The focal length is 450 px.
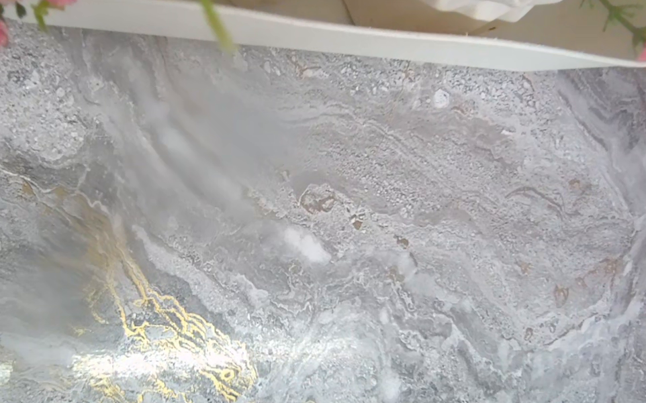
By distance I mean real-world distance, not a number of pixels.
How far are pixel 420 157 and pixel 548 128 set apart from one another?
0.095 m

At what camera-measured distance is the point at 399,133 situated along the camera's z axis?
0.929 feet

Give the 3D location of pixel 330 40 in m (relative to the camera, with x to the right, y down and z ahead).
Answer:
(0.001, -0.062, 0.195)

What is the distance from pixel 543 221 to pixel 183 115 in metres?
0.249

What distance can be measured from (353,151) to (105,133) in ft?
0.452

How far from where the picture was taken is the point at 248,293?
0.833ft

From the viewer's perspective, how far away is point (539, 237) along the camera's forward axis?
0.341 metres

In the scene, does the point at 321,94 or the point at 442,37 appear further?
the point at 321,94

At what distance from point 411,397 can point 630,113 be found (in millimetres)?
233

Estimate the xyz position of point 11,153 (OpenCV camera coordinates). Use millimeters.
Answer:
(-148, -22, 191)

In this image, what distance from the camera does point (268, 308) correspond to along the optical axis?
0.261m

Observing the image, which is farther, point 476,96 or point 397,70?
point 476,96

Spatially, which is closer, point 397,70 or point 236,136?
point 236,136

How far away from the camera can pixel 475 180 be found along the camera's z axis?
12.26 inches

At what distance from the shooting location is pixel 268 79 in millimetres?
244

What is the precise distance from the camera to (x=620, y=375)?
0.398 metres

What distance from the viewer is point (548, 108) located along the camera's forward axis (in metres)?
0.329

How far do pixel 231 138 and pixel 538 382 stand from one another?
0.282 m

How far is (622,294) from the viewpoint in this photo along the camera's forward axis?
38.4cm

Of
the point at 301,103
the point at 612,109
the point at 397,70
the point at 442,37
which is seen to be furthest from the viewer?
the point at 612,109

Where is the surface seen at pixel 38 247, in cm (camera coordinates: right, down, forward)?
(-14.1, 2.1, 20.1)

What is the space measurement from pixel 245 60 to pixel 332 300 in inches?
5.49

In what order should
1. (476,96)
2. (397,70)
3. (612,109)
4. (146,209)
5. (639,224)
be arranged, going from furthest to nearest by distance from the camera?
(639,224) → (612,109) → (476,96) → (397,70) → (146,209)
